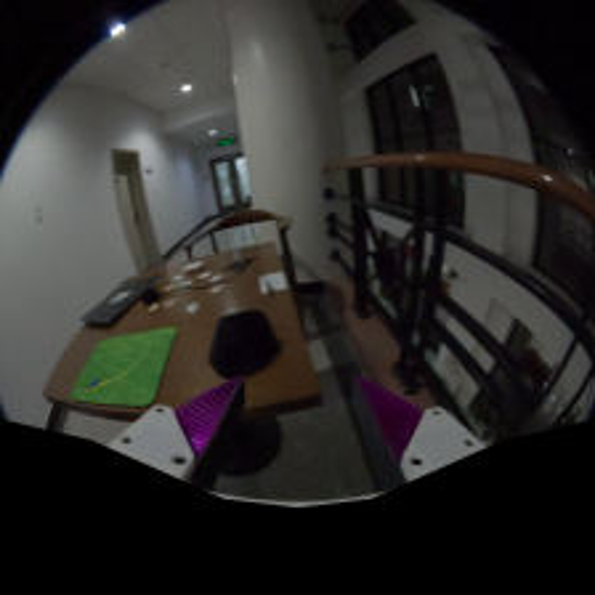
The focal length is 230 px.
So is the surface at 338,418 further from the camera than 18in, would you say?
yes
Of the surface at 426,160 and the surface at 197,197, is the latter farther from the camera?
yes
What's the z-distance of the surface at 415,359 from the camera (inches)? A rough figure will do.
31
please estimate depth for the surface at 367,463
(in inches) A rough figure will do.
28
